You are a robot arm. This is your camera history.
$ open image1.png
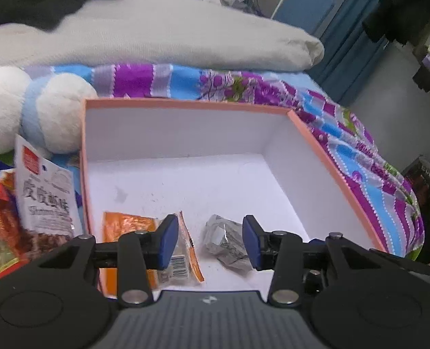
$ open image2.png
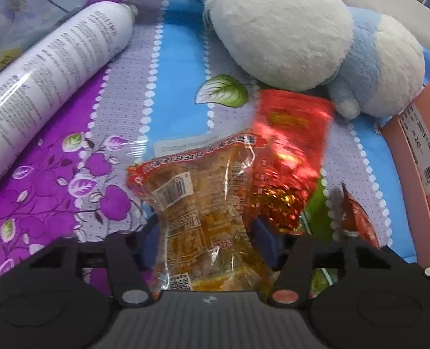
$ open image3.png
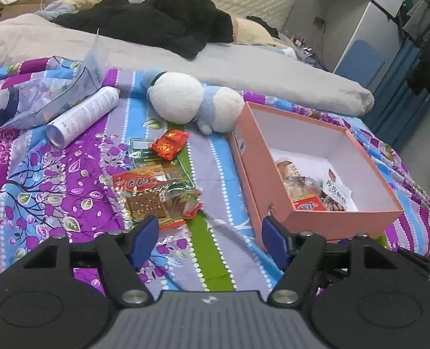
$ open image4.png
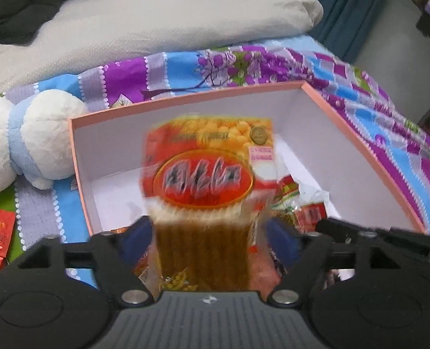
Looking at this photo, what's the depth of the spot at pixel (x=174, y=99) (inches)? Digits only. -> 10.9
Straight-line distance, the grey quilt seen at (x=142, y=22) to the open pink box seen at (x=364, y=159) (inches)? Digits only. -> 19.8
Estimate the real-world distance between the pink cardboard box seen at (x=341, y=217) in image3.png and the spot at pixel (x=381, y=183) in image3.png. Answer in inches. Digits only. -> 9.7
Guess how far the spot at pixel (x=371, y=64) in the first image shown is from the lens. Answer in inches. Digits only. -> 70.2
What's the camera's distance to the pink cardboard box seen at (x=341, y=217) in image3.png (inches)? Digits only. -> 15.5
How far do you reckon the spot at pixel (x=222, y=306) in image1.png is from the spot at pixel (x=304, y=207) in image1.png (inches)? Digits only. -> 15.6
